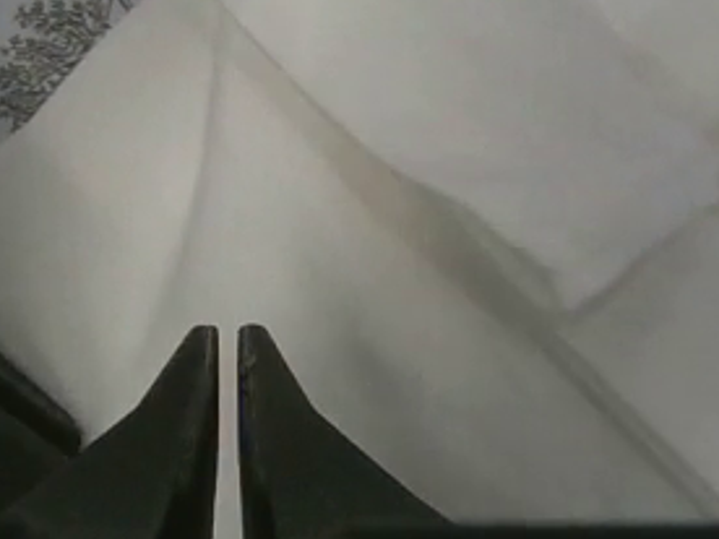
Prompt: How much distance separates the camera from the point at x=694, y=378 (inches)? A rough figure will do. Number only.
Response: 7

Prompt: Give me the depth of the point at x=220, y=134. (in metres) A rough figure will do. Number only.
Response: 0.20

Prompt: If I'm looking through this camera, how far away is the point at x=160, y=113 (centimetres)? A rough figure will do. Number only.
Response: 21

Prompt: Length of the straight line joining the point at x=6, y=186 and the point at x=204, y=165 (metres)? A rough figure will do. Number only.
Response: 0.05

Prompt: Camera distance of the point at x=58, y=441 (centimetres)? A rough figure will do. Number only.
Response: 21

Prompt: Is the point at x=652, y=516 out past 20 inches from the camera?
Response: No

